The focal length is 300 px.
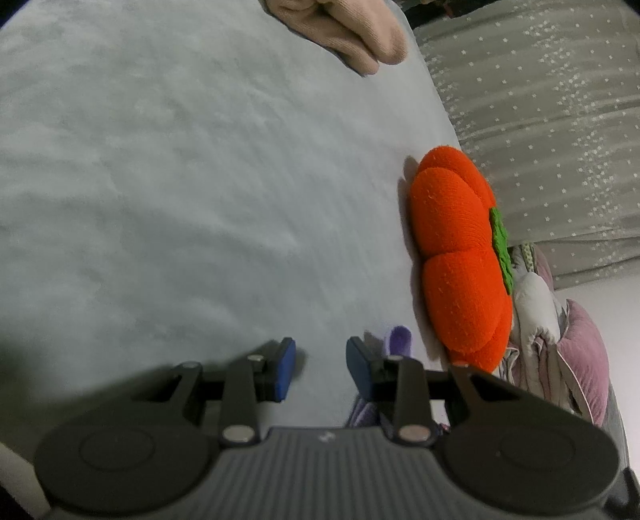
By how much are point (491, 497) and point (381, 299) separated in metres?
0.212

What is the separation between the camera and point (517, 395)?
67 mm

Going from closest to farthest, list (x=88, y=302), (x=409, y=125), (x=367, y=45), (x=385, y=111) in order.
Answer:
(x=88, y=302) < (x=367, y=45) < (x=385, y=111) < (x=409, y=125)

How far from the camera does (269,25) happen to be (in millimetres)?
186

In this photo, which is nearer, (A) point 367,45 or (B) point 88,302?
(B) point 88,302

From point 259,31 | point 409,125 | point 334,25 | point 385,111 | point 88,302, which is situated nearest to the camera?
point 88,302

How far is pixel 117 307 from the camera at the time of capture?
0.284 ft

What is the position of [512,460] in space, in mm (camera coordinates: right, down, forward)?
(37, 37, 42)

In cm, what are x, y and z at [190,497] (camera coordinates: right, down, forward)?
(-2.4, 3.8, 3.6)

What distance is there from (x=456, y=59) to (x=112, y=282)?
92.88 inches

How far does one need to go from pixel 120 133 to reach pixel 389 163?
286 mm

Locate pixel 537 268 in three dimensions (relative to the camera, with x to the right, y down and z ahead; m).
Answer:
(1.443, -0.041, 1.686)

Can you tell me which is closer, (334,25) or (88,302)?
(88,302)

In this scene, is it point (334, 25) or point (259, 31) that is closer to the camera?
point (259, 31)

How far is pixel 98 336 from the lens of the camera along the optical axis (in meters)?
0.079

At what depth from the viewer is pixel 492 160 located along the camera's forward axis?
1.805 m

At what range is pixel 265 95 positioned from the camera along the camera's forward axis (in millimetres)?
170

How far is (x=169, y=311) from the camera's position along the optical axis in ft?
0.341

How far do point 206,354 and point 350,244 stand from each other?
13.8 centimetres

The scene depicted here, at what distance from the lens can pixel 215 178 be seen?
0.131 meters

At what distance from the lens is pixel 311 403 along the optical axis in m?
0.158

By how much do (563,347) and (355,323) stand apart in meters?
0.987

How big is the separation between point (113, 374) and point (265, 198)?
0.116 meters
